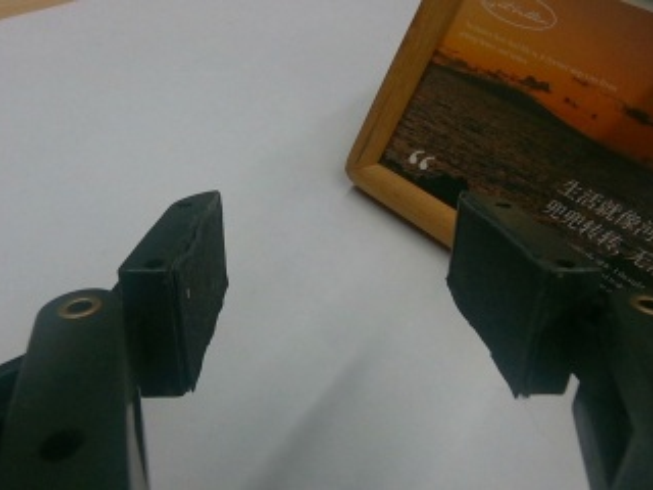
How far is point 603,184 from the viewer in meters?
0.169

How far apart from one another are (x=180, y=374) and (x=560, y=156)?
0.527ft

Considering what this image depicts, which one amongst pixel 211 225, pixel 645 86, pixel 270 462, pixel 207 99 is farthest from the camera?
pixel 207 99

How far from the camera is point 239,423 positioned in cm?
14.0

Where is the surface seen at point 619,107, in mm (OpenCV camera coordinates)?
(104, -49, 160)

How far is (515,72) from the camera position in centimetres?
17.2

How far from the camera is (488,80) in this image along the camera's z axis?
0.177 meters

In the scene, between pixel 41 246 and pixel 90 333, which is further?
pixel 41 246

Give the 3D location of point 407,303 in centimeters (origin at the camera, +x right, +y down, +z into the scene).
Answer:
(3.3, 2.4, 18.1)

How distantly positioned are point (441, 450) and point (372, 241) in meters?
0.090

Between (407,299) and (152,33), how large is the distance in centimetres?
26.4

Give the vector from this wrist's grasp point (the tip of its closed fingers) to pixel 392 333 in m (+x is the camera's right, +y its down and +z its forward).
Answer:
(0.024, 0.039, 0.063)

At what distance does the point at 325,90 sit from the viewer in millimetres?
283

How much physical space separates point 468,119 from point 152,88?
185 mm

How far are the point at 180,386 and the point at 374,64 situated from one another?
0.941ft

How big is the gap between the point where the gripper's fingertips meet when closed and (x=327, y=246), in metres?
0.088

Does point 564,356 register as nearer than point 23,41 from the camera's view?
Yes

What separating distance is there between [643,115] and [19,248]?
9.43 inches

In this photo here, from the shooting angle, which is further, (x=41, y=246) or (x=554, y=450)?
(x=41, y=246)

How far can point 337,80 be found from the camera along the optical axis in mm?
294

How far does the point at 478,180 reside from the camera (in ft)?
0.622

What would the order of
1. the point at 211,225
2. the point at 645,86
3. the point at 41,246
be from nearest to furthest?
the point at 211,225 < the point at 645,86 < the point at 41,246

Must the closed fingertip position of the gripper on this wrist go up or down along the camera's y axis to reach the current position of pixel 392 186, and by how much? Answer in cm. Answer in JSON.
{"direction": "up", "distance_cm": 2.2}

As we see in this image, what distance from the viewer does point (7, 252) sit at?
0.562 feet

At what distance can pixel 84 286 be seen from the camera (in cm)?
16.6

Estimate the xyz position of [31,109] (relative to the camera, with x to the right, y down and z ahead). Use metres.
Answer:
(-0.160, -0.074, 0.234)

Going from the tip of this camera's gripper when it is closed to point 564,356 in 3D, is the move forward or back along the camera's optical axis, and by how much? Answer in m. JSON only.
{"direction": "back", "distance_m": 0.025}
